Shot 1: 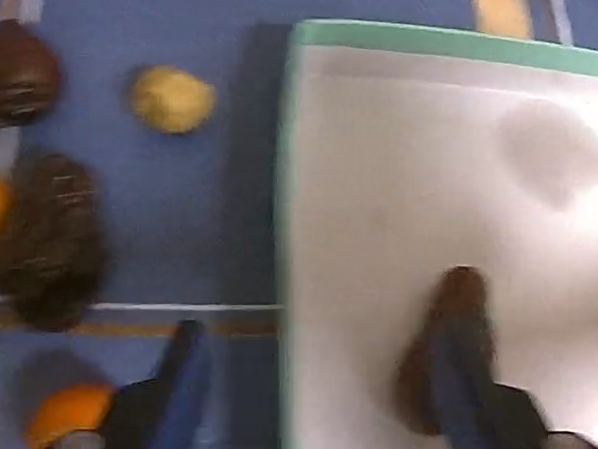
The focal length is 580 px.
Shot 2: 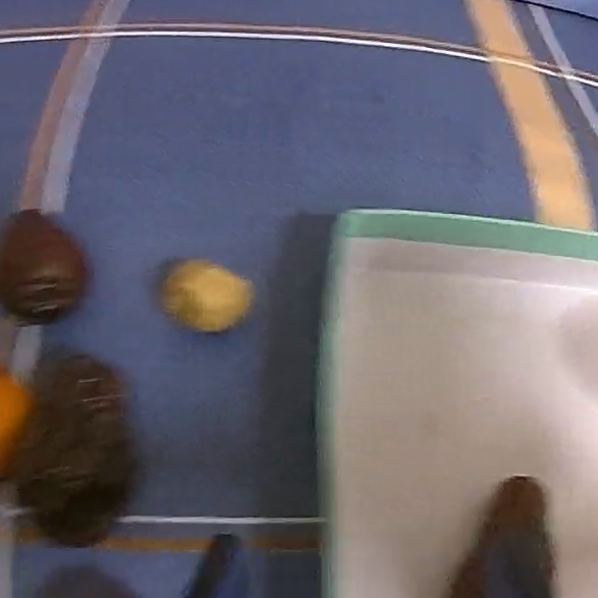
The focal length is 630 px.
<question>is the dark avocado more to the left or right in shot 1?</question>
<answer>left</answer>
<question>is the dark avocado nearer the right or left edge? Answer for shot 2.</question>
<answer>left</answer>
